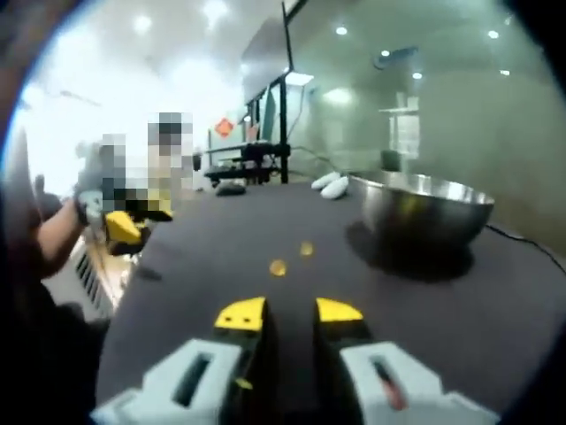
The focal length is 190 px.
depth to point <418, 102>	42 cm
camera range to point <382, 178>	28 cm
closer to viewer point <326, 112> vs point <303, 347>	Point <303, 347>
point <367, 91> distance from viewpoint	62 cm
